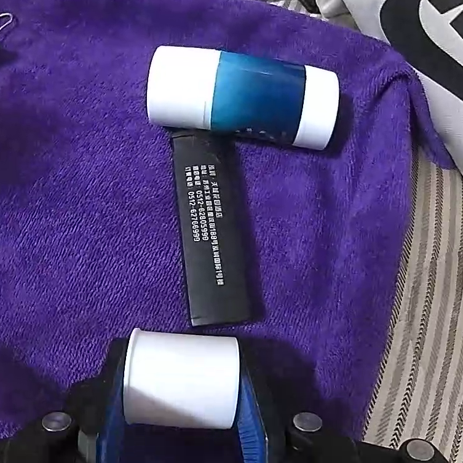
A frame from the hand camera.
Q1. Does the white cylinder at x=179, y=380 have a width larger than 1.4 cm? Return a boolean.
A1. true

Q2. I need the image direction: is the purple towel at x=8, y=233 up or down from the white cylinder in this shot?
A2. up

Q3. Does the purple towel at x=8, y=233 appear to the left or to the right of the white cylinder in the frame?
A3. left

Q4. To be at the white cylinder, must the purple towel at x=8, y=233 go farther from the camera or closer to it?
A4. closer

